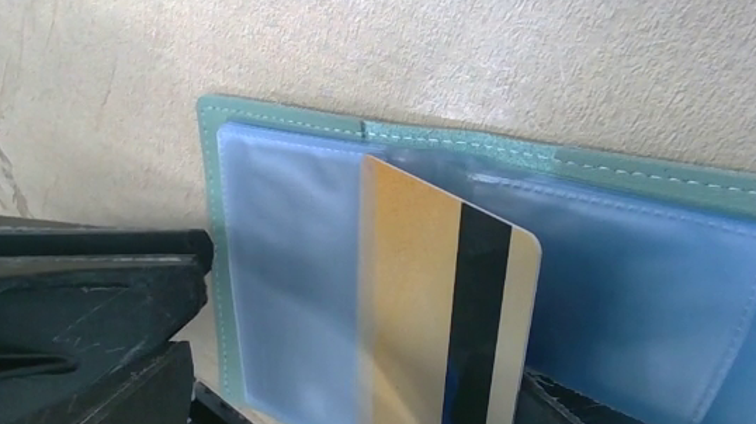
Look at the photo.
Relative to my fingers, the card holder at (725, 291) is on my right.
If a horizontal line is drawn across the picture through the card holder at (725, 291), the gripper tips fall below it.
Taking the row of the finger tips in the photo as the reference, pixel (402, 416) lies below it.
